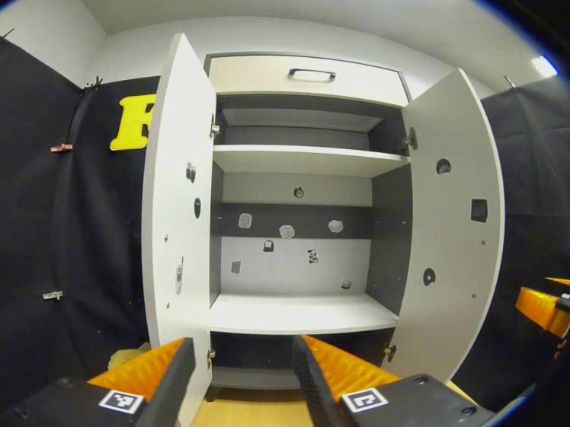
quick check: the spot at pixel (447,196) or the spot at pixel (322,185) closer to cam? Of the spot at pixel (447,196) and the spot at pixel (322,185), the one in front from the camera's view is the spot at pixel (447,196).
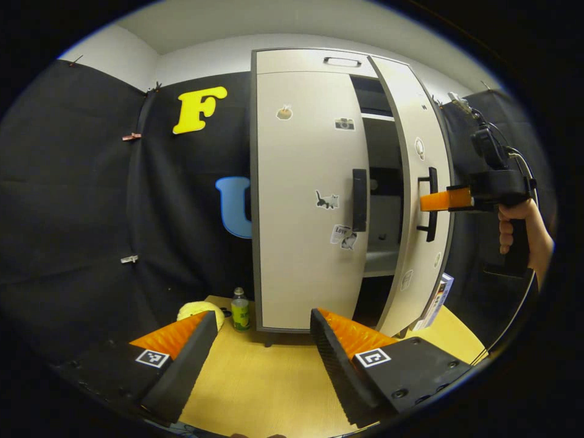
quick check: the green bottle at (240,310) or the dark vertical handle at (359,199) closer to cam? Of the green bottle at (240,310) and the dark vertical handle at (359,199), the one in front from the camera's view is the dark vertical handle.
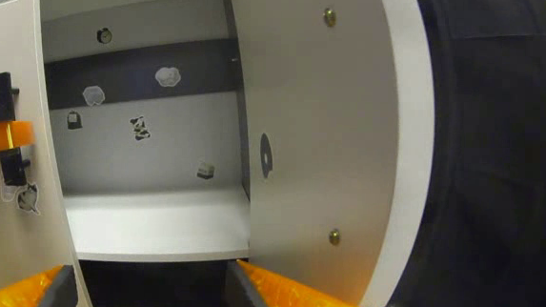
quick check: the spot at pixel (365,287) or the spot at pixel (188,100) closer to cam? Of the spot at pixel (365,287) and the spot at pixel (188,100), the one in front from the camera's view is the spot at pixel (365,287).
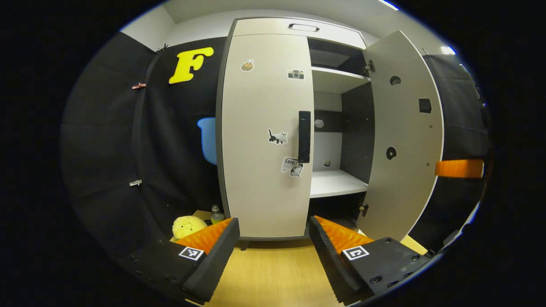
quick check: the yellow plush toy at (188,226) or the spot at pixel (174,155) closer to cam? Of the yellow plush toy at (188,226) and the spot at pixel (174,155), the one in front from the camera's view is the yellow plush toy at (188,226).
